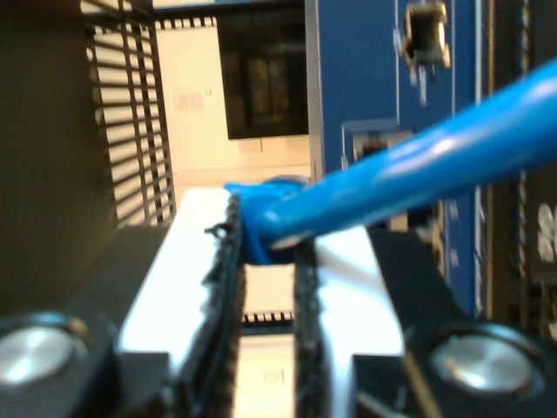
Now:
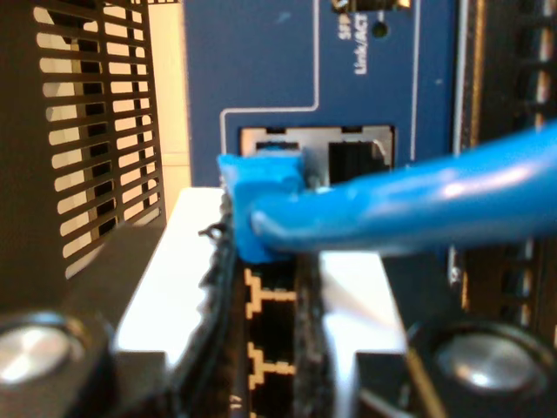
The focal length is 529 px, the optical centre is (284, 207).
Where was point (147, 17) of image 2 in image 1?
[156, 47]
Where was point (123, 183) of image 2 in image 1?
[147, 197]
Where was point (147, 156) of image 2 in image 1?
[161, 173]
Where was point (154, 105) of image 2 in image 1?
[164, 126]
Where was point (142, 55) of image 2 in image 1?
[152, 81]
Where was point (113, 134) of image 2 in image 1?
[140, 154]
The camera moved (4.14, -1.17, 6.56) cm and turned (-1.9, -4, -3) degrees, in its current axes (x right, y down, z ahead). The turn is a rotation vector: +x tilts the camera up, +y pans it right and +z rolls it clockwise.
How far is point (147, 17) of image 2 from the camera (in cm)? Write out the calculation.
In image 1: (156, 47)
Lens distortion: small
Corrected for the turn = (156, 47) rotated by (1.9, 4, 3) degrees = (202, 24)
Shift in x = 202 − 147 = 55 px
Pixels from centre = 202 − 284 = -82 px
Depth = (focal length × move right − pixels from centre × move ahead) / shift = (529 × 4.14 − (-82) × 6.56) / 55 = (2190.06 − (-537.92)) / 55 = 2727.98 / 55 = 49.6 cm
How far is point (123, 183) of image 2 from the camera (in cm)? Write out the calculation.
In image 1: (147, 197)
Lens distortion: small
Corrected for the turn = (147, 197) rotated by (1.9, 4, 3) degrees = (187, 174)
Shift in x = 187 − 123 = 64 px
Pixels from centre = 187 − 284 = -97 px
Depth = (focal length × move right − pixels from centre × move ahead) / shift = (529 × 4.14 − (-97) × 6.56) / 64 = (2190.06 − (-636.32)) / 64 = 2826.38 / 64 = 44.2 cm
